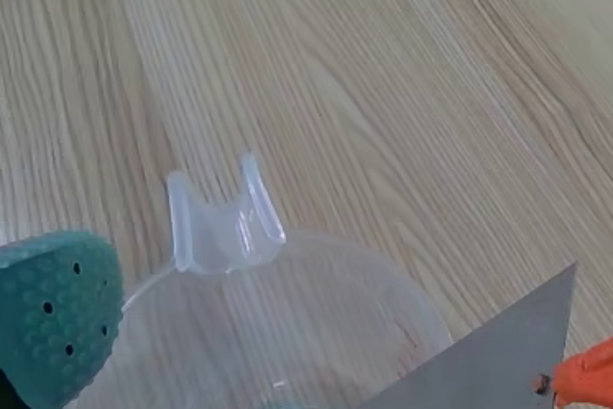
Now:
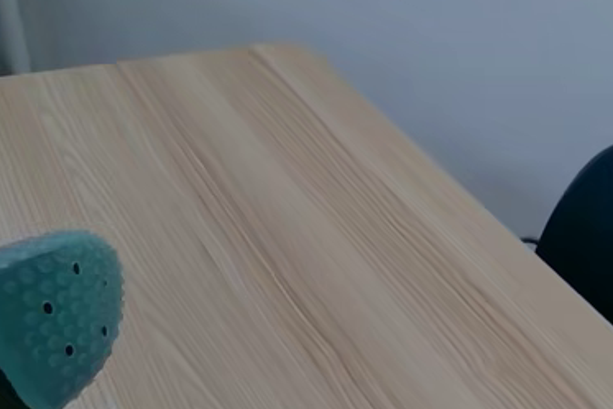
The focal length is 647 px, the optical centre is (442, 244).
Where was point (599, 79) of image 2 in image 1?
out of view
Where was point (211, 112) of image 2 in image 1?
out of view
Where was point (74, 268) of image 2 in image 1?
on the gripper
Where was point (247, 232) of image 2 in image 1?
out of view
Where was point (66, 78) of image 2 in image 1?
out of view
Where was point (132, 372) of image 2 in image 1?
[282, 113]
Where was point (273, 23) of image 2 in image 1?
out of view
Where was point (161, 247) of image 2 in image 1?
out of view
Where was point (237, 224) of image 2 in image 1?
out of view
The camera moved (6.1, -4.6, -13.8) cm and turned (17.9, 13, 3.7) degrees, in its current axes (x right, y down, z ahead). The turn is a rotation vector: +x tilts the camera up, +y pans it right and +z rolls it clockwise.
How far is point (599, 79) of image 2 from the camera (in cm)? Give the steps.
Match in image 1: out of view, so can't triangulate
Estimated depth ≈ 98.2 cm
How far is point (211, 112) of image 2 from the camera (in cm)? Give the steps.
Match in image 1: out of view, so can't triangulate
Estimated depth ≈ 66.3 cm
